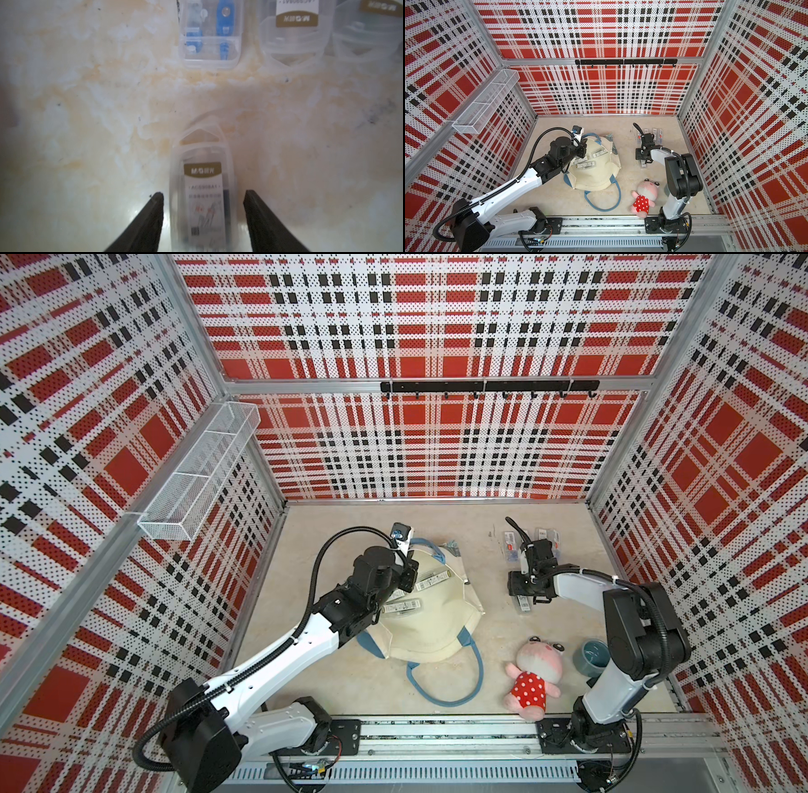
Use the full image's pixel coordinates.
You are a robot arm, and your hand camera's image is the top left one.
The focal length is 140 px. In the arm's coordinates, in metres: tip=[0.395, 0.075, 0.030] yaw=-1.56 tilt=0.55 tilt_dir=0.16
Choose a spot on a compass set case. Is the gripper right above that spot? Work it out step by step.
Compass set case: pixel (202, 172)
Going straight down, the gripper lands at: (202, 204)
Error right in the picture: about 0.000 m
Error up in the picture: about 0.022 m
Picture right, in the arm's axes = (cos(yaw), sin(yaw)) = (cos(-1.56), sin(-1.56)) = (0.011, -1.000)
Picture up, in the arm's axes = (-sin(yaw), cos(yaw)) = (1.000, 0.011)
Move = error right * picture right + error up * picture up = 0.000 * (0.011, -1.000) + 0.022 * (1.000, 0.011) = (0.022, 0.000) m
Target = tip + move = (0.395, 0.075) + (0.022, 0.000) = (0.417, 0.075) m
Length of the move = sqrt(0.022^2 + 0.000^2) = 0.022 m
Lined up (within 0.02 m)? 0.022 >= 0.02, so no
